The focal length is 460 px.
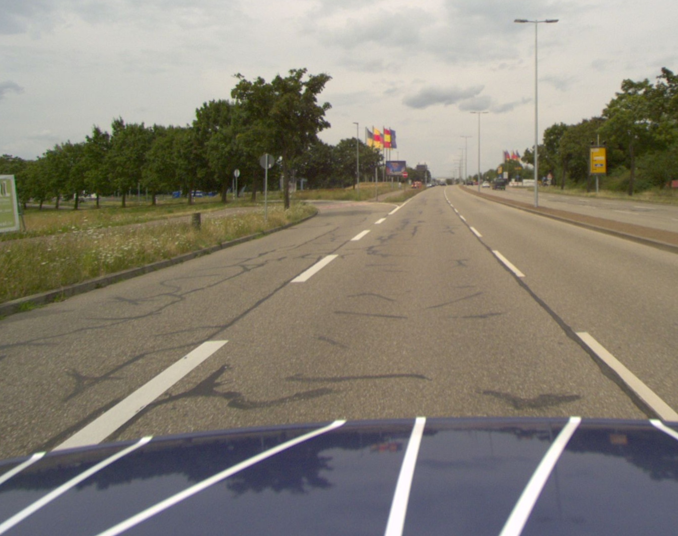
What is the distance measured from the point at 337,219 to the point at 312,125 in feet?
20.8

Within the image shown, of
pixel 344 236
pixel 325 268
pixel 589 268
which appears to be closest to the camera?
pixel 589 268

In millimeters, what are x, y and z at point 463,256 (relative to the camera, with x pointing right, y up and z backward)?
(2793, 242, -9858)

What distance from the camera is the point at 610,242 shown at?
10645 mm

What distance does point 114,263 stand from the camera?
970cm

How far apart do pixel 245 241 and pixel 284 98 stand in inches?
425

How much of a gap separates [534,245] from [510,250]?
1.30m

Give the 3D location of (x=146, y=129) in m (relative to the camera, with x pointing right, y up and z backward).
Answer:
(-27.89, 21.09, -72.07)

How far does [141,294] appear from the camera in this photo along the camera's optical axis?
865 centimetres

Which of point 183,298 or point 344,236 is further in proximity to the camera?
point 344,236

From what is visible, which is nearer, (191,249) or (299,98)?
(191,249)

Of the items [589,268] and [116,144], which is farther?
[116,144]

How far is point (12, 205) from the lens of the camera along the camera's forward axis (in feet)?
52.6

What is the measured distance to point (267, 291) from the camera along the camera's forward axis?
8.15 metres

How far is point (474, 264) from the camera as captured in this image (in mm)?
8726

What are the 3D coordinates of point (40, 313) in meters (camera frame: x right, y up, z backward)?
(-4.14, -0.56, -7.67)

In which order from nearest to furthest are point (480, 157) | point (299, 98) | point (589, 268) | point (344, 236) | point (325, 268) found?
point (589, 268) → point (325, 268) → point (344, 236) → point (299, 98) → point (480, 157)

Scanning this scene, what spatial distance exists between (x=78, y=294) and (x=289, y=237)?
8617 mm

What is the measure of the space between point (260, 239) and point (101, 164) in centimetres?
7534

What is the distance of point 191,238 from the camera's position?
44.8 ft

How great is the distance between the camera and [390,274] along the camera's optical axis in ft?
29.1

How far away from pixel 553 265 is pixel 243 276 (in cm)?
604

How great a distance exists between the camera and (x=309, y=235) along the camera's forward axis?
16.9 meters
